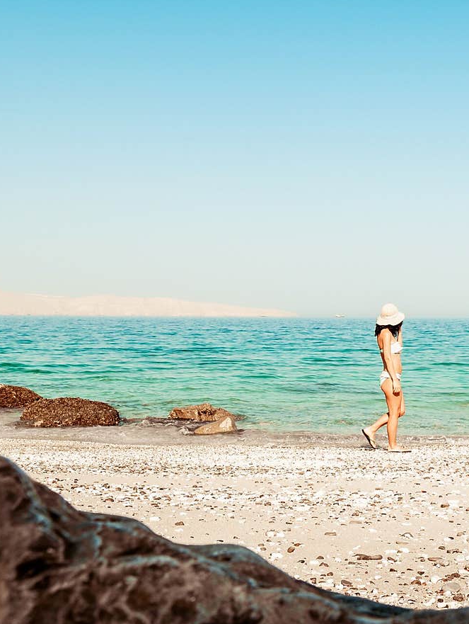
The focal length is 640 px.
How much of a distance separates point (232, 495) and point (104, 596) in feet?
22.0

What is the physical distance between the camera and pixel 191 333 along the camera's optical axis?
69729 mm

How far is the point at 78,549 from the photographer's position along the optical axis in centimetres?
183

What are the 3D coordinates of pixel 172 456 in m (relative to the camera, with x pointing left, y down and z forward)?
(1.16, 2.73, 12.15)

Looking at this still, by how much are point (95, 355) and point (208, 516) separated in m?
32.0

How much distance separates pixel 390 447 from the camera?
12807 mm

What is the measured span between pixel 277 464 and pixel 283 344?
39.0m

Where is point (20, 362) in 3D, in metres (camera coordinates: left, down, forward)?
(10.97, 2.63, 33.21)

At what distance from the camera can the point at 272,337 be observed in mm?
62647

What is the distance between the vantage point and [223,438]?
1596cm

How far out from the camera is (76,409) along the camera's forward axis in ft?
58.3

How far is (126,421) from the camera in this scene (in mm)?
18433

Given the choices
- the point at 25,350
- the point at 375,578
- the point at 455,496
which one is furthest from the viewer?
the point at 25,350

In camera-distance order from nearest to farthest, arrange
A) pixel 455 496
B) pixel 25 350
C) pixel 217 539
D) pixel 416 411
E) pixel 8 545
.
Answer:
pixel 8 545 → pixel 217 539 → pixel 455 496 → pixel 416 411 → pixel 25 350

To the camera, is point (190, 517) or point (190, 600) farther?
point (190, 517)

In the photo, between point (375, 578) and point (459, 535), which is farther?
point (459, 535)

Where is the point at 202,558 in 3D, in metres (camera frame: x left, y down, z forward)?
(0.10, 0.74, 1.95)

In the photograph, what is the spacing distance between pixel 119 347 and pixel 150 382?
19.1 metres

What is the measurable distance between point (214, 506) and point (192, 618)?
239 inches

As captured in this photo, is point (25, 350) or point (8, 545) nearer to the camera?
point (8, 545)

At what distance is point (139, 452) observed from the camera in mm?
13011

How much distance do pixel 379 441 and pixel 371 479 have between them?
6297mm

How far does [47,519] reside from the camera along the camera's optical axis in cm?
185
